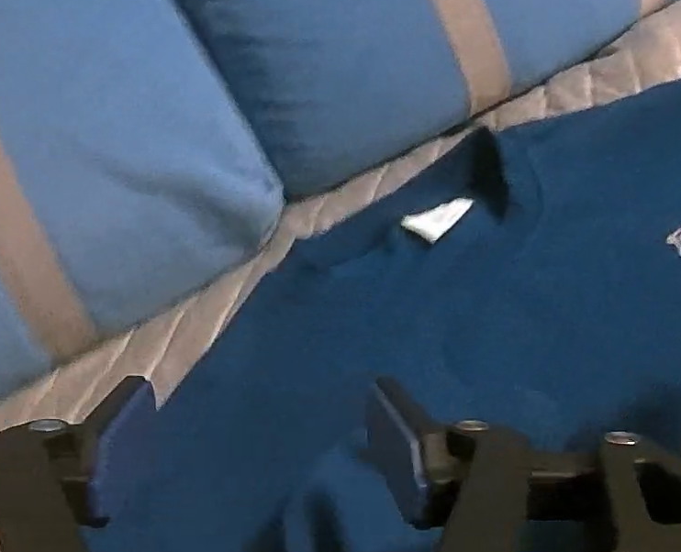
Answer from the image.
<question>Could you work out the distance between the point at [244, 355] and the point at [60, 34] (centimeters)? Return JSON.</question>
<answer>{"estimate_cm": 23.4}</answer>
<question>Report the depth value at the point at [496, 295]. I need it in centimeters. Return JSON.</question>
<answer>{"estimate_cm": 35.6}</answer>
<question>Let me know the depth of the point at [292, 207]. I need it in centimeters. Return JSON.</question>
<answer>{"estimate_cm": 49.3}</answer>
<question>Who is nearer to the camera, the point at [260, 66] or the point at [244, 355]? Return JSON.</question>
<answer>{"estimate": "point at [244, 355]"}</answer>
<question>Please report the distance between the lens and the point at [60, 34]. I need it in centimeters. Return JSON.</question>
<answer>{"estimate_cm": 38.9}</answer>
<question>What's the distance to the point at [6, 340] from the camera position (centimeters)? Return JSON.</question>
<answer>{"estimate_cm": 40.4}</answer>
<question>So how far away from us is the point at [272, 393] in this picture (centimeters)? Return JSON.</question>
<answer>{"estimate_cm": 33.6}</answer>
